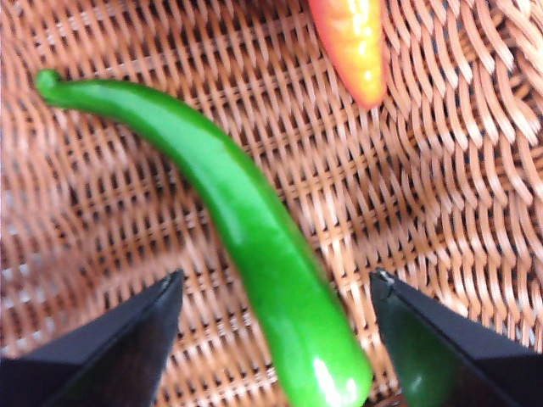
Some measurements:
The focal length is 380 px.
> the depth at the pepper at [255, 230] (cm)?
Roughly 12.8 centimeters from the viewpoint.
> what is distance of point [215, 309] to the camera
In cm, please.
I'd say 15.5 centimeters.
> Guess how far point [456, 337] is from the lens. In cm, please.
8.6 centimeters, roughly.
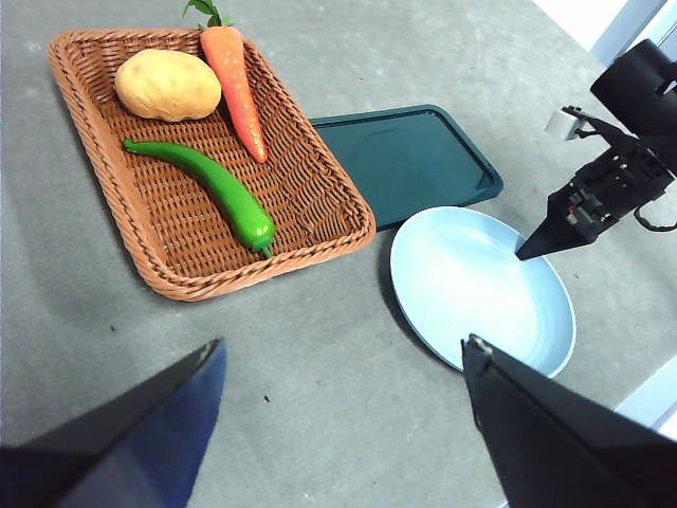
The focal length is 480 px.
> the depth at the yellow-orange potato at [167, 86] (cm)?
Roughly 42.3 centimeters from the viewpoint.
> what is distance of the pepper at [213, 187] to the camera
In cm, please.
I'd say 40.9 centimeters.
> Guess how far the carrot at [235, 79] is from the lens. In cm, please.
46.2 centimeters, roughly.
